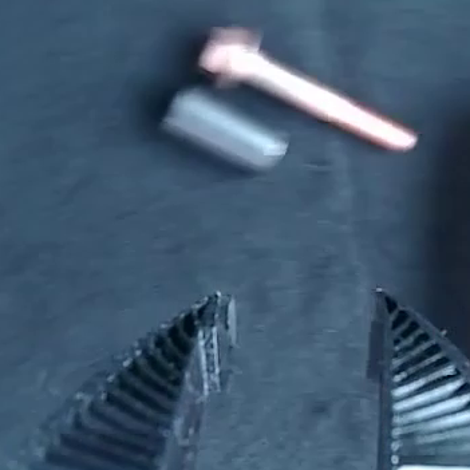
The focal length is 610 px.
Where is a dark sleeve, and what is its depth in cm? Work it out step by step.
Location: (225, 127)
Endpoints: (171, 101), (282, 157)
Size in the image = sqrt((282 - 171)^2 + (157 - 101)^2) = 124 px
Physical size ≈ 4.0 cm
Distance = focal length * physical size / size in the image = 610 * 4.0 / 124 = 19.7 cm
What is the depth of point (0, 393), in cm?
21.2
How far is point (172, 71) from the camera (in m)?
0.206
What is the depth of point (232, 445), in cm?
23.5
